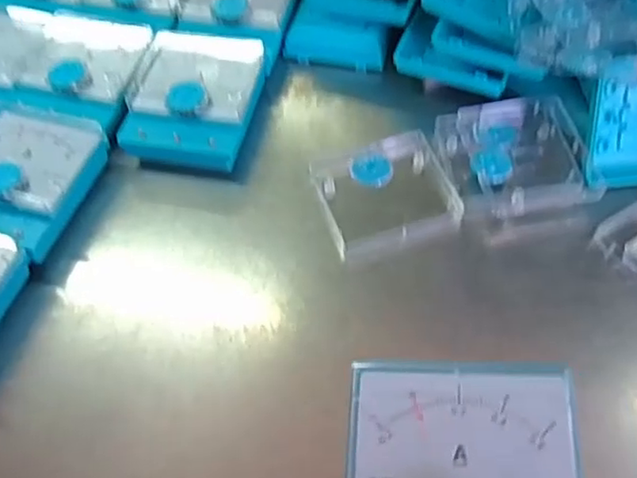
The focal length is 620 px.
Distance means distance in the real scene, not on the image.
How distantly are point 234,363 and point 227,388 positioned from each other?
0.056ft

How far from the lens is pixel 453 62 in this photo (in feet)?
1.70

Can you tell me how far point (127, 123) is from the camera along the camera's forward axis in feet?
1.67

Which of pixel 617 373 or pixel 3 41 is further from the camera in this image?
pixel 3 41

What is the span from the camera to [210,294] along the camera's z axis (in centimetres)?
45.0

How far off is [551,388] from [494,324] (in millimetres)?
162

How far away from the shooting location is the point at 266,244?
479mm

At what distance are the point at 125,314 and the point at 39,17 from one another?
1.056 ft

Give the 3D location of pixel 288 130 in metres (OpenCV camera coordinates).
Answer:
(-0.026, -0.094, 0.539)

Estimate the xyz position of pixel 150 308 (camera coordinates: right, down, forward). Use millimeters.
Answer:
(-121, 50, 446)

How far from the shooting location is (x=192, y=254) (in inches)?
18.49

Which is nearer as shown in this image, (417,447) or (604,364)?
(417,447)

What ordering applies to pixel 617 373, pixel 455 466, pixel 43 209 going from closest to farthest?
pixel 455 466 < pixel 617 373 < pixel 43 209

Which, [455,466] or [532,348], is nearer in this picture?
[455,466]

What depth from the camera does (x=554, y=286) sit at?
0.45m

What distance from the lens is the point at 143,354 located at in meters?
0.43

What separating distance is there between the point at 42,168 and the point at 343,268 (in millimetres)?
243

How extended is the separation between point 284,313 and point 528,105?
27.0 cm

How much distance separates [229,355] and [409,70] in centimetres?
28.5

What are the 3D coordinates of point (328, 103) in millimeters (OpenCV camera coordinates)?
(9, -122, 556)

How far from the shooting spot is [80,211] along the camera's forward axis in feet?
1.64

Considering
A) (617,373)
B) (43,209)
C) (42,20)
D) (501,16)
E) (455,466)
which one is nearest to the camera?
(455,466)

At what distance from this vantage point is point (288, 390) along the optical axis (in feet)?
1.37
